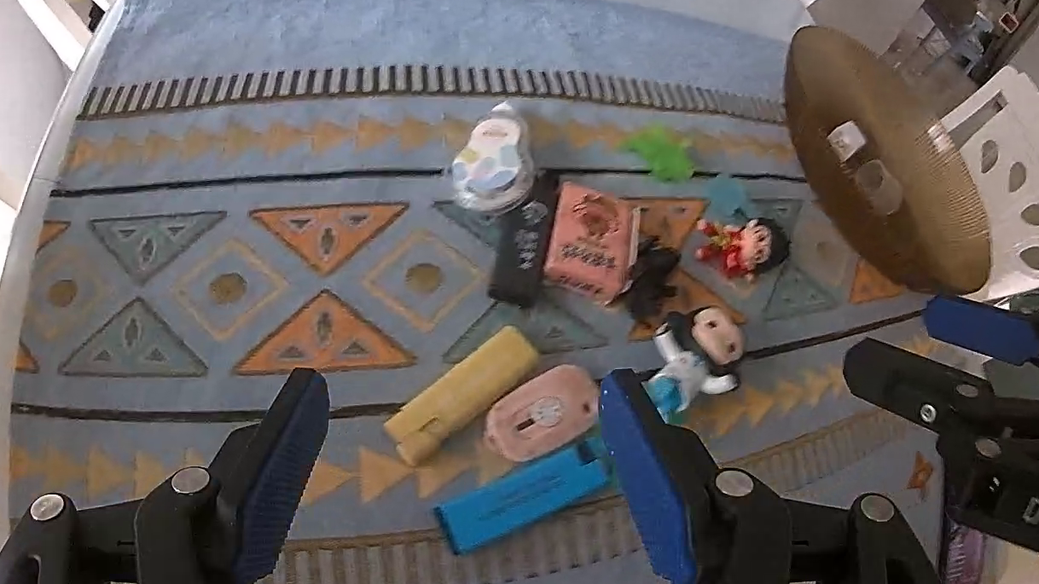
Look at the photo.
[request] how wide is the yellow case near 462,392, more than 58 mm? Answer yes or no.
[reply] No
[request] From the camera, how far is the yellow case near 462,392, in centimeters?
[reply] 22.4 cm
